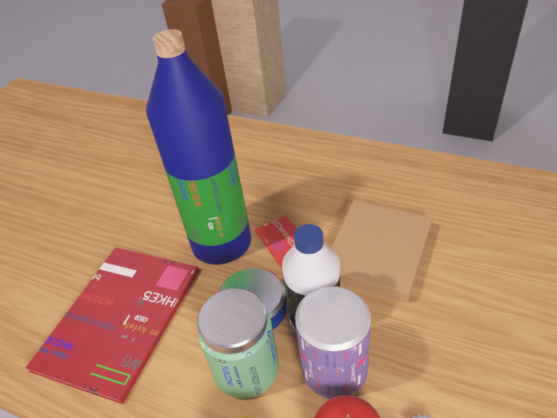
far object the spot at (x=241, y=231) vs the bottle at (x=197, y=153)	The spot at (x=241, y=231)
the spot at (x=46, y=358) distance to camera	0.600 meters
depth of the can at (x=333, y=340)	0.468 meters
more remote of the box at (x=381, y=249) and the spot at (x=474, y=6)	The spot at (x=474, y=6)
the book at (x=114, y=324) camera depth	0.625 meters
distance camera to the spot at (x=170, y=305)	0.638 meters
the spot at (x=369, y=254) z distance from camera	0.650 meters
